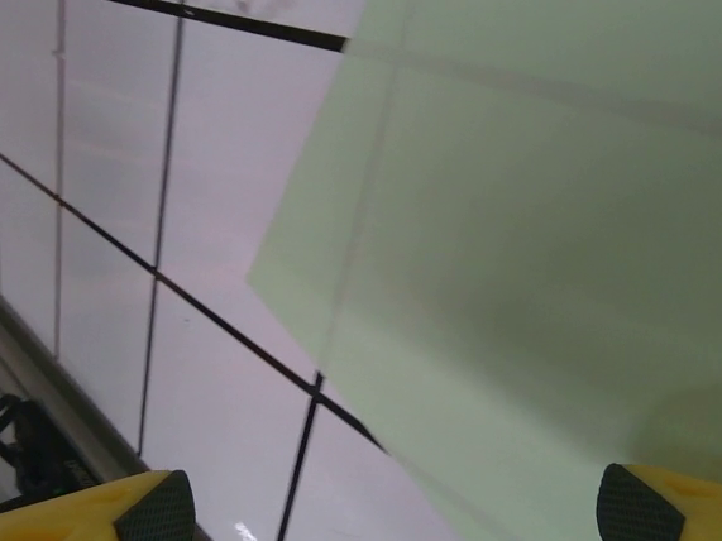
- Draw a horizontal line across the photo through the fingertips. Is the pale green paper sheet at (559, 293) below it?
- No.
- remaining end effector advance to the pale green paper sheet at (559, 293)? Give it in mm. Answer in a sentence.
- For the fingertips to be even with the pale green paper sheet, the arm must advance 29mm.
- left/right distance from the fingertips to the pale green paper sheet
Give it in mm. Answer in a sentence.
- The sideways correction needed to align the end effector with the pale green paper sheet is 35mm right.
